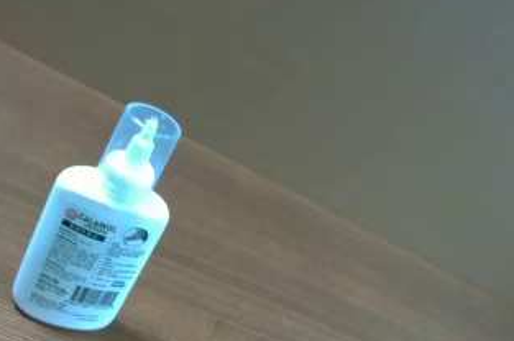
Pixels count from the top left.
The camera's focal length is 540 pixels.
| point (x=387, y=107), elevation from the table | 14.1cm |
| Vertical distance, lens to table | 24.5cm |
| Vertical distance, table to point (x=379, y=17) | 21.3cm |
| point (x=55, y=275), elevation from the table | 3.8cm |
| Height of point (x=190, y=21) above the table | 11.5cm |
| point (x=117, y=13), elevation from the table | 8.5cm |
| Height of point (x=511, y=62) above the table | 24.5cm |
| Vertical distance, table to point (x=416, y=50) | 20.6cm |
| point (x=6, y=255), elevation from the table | 0.0cm |
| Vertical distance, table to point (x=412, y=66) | 19.0cm |
